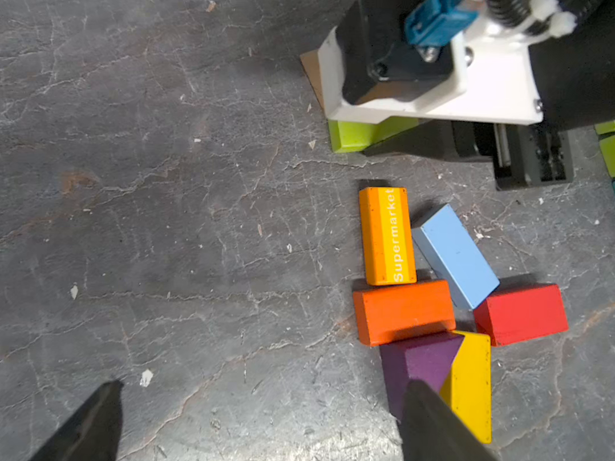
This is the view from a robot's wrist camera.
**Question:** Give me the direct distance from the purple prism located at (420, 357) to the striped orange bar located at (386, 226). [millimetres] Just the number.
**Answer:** 73

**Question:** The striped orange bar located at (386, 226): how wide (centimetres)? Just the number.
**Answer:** 3.1

